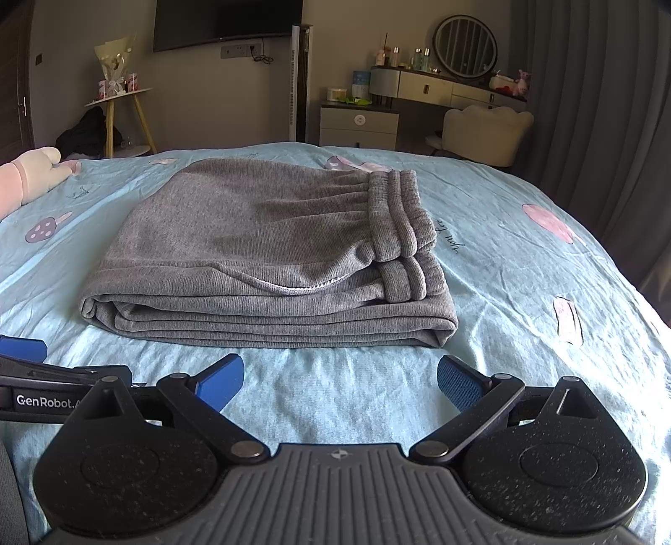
- If I'm looking through this camera, how far away is the spot at <93, 275>? Round it. Tell me briefly.
- Around 21 centimetres.
- What distance separates the spot at <248, 285> from the camera? Round it. Tell me briefly.
- 21 centimetres from the camera.
- How far is the spot at <583, 174> away from the spot at <124, 83>? Round it. Tell me briefly.
- About 248 centimetres apart.
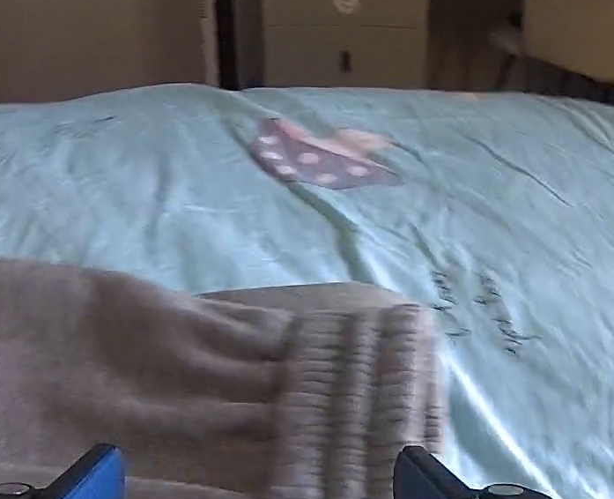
- If I'm looking through this camera, how far away is the spot at <269, 376>? Round it. Tell me briefly.
- Around 24 centimetres.
- What distance separates the spot at <526, 109> from the camera? Round it. Tell me briefly.
- 67 centimetres from the camera.
- How far is the spot at <285, 17> away from the spot at <425, 214>? Round it. Tell me briefly.
- About 114 centimetres apart.
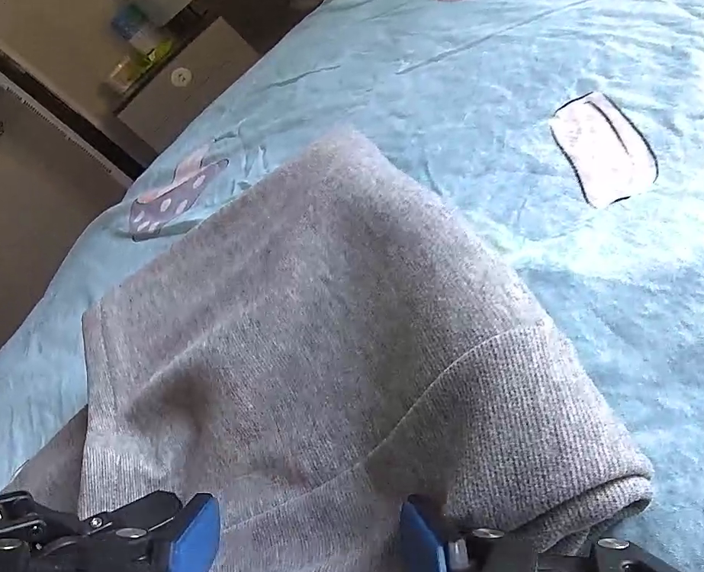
- If I'm looking through this camera, how far away is the spot at <20, 256>? Round it. Tell me briefly.
- Around 183 centimetres.
- What distance separates the spot at <426, 6> from the camera? Round it. Tell me briefly.
- 44 centimetres from the camera.
- How far is the spot at <613, 297> away from the spot at <426, 6>? Round it. Tell me briefly.
- About 36 centimetres apart.
